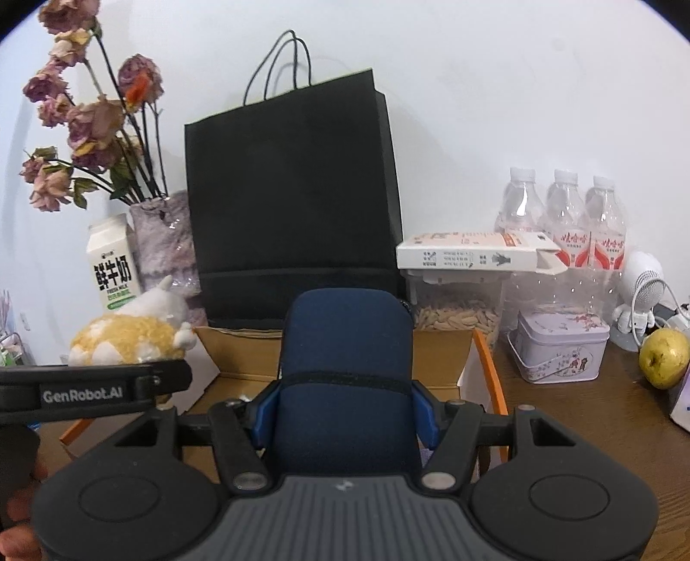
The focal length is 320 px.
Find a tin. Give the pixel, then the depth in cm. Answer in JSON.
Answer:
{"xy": [561, 350], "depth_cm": 28.0}

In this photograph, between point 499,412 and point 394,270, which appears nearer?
point 499,412

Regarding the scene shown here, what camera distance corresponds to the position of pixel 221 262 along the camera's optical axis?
1.233 feet

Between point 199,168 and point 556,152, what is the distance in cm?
45.7

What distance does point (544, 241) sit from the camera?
267mm

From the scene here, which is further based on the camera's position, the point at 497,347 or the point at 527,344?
the point at 497,347

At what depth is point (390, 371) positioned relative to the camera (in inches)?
5.19

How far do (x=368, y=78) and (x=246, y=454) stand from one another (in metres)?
0.31

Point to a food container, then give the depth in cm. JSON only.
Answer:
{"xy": [457, 302], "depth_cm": 32.8}

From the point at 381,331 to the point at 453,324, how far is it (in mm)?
210

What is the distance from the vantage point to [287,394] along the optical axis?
0.405ft

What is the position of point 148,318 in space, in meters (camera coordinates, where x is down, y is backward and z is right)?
(0.004, -0.169, -0.120)

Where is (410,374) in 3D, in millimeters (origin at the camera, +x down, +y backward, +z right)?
(28, -137, 28)

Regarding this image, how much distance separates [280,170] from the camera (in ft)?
1.02

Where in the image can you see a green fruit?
(664, 358)

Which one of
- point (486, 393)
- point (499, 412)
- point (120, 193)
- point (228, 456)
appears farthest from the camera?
point (120, 193)

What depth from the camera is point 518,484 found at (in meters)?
0.05

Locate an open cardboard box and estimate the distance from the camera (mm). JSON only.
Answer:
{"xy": [242, 350], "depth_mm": 362}

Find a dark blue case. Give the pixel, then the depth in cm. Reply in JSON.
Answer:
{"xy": [345, 358], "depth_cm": 13.3}

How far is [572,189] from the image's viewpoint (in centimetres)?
30.9

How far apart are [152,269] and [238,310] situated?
5.54 inches

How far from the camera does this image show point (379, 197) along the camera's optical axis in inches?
11.39
